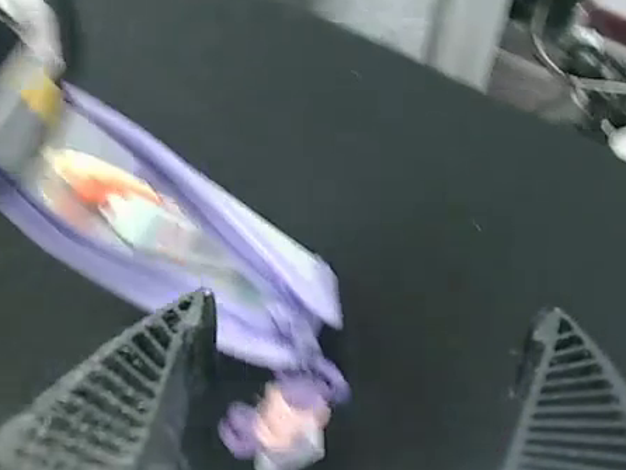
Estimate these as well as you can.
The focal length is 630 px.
**Question:** Let me know the depth of the surface at x=236, y=101.
Options: 39.7 cm | 10.4 cm | 20.3 cm
**Answer:** 39.7 cm

**Question:** Guess how far the surface at x=550, y=199 is from the lens.
Options: 20.0 cm | 40.6 cm
**Answer:** 40.6 cm

**Question:** Tell me how far into the scene the surface at x=469, y=289 sits, measured from the camera.
Options: 36.8 cm | 12.5 cm | 18.0 cm | 25.7 cm
**Answer:** 36.8 cm

**Question:** I want the one farther from the camera, the surface at x=472, y=90 or the surface at x=360, y=378.
Options: the surface at x=360, y=378 | the surface at x=472, y=90
**Answer:** the surface at x=472, y=90

**Question:** Compute the norm of the vector from the surface at x=236, y=101 to the surface at x=134, y=400.
Options: 21.2 cm | 32.3 cm
**Answer:** 32.3 cm

